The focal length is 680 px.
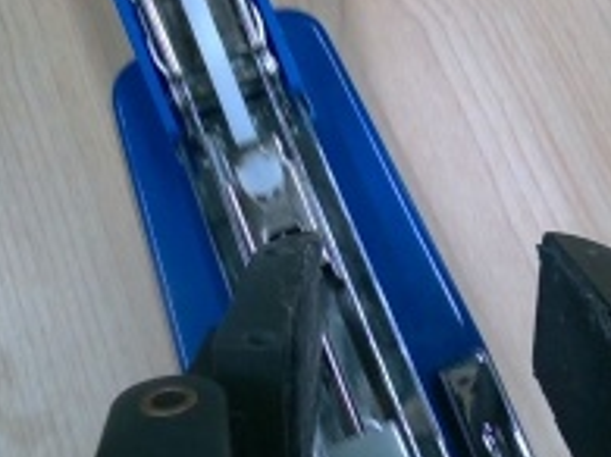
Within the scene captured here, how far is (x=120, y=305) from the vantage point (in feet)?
0.481

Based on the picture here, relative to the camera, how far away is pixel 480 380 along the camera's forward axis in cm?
12.4

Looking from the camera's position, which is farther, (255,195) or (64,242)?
(64,242)

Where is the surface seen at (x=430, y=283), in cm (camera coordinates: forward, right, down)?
(13.2, 2.5, 1.1)

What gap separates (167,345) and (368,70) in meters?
0.075

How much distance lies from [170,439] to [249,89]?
7.4cm

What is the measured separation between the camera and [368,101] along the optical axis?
0.155 meters

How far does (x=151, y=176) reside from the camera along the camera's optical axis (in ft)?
0.471

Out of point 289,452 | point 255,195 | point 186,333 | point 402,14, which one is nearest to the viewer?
point 289,452

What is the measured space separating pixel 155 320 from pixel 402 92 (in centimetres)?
7.4

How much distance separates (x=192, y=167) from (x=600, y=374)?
0.081 metres

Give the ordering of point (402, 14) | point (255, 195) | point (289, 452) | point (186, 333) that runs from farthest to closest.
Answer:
point (402, 14), point (186, 333), point (255, 195), point (289, 452)

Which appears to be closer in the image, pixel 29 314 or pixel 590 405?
pixel 590 405

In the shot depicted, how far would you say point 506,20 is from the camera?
0.158m

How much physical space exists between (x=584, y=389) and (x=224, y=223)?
0.069m

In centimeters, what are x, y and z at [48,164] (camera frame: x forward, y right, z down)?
(15.7, -5.6, -1.4)

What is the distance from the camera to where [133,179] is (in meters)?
0.147

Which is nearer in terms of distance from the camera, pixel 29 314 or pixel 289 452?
pixel 289 452

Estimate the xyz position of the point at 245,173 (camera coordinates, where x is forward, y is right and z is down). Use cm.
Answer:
(11.8, -1.0, -0.9)

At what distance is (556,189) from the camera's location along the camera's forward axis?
0.477ft

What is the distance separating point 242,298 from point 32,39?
0.112 metres

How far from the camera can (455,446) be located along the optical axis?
0.393 ft

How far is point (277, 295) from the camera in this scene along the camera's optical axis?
3.36 inches
